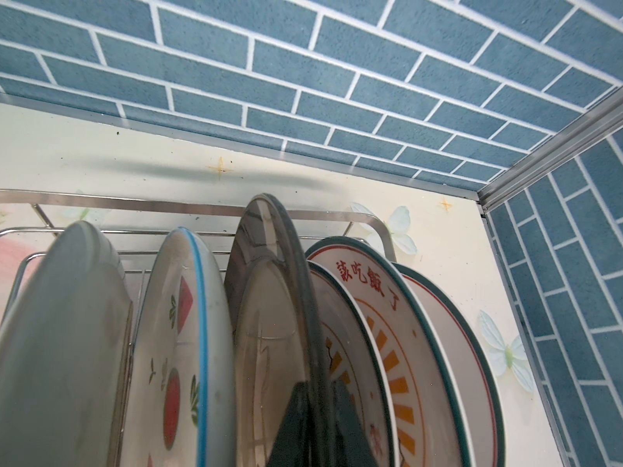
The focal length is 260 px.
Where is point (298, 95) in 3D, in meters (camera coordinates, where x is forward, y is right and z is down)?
(0.350, -0.016, -0.167)

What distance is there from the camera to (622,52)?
31.5cm

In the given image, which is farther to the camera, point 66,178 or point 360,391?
point 66,178

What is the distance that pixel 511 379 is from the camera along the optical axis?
0.354 metres

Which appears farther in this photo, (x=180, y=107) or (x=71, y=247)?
(x=180, y=107)

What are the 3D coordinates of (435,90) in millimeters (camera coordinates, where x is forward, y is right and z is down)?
(348, 163, -175)

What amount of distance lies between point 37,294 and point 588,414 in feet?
1.988

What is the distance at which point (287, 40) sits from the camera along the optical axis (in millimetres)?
294

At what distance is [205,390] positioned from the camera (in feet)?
0.243

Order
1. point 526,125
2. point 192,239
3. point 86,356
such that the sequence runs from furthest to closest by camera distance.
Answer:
point 526,125
point 192,239
point 86,356

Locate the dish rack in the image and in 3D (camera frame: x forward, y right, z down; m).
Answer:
(58, 197), at (0.179, -0.168, -0.022)

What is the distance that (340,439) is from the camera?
0.212ft

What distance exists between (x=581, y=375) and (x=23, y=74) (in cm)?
82.5

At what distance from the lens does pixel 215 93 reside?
13.54 inches

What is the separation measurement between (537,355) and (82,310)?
1.992 feet

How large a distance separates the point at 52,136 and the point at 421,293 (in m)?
0.418

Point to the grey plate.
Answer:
(260, 308)

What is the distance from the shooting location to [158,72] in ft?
1.048

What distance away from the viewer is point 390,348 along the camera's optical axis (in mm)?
144
